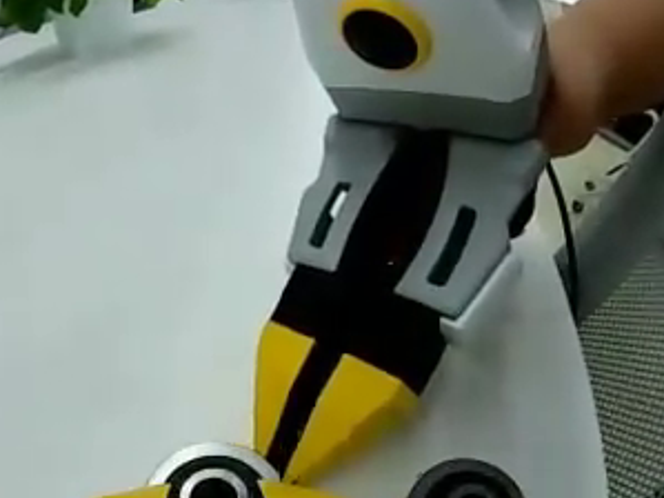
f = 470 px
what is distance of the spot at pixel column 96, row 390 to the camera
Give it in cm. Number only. 15.9
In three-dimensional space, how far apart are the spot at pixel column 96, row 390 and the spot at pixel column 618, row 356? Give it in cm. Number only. 26.0
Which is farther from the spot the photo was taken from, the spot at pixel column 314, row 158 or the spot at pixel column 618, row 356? spot at pixel column 314, row 158
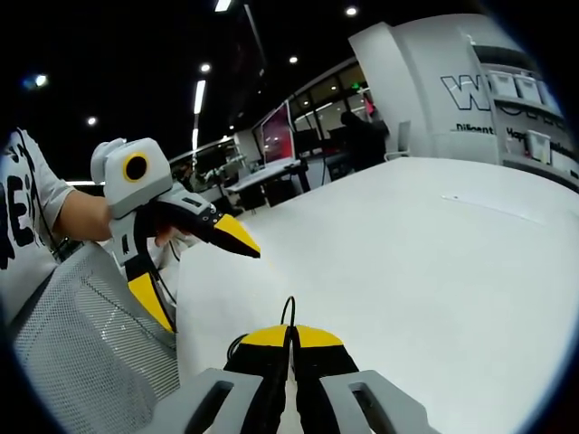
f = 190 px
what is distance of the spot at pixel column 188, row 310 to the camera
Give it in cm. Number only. 24.6
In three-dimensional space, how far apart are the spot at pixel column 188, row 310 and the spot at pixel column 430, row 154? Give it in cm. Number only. 213.6
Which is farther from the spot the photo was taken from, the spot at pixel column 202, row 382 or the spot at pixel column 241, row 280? spot at pixel column 241, row 280
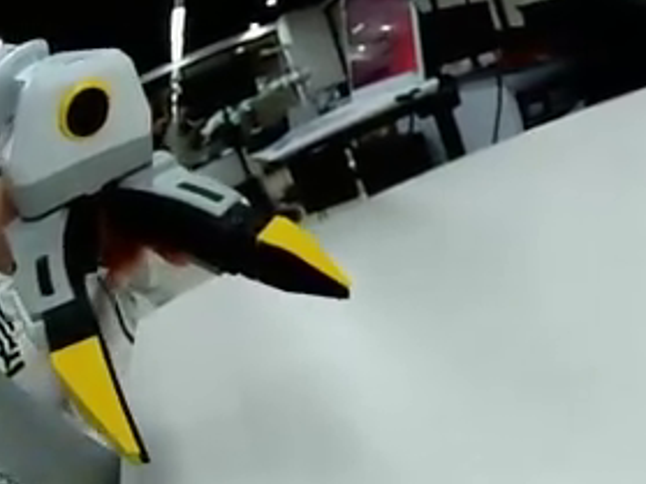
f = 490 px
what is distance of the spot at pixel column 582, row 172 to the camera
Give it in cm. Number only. 44.7
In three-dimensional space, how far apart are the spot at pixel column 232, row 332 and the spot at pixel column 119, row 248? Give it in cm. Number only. 17.6
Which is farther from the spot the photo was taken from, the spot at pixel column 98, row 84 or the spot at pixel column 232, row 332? spot at pixel column 232, row 332
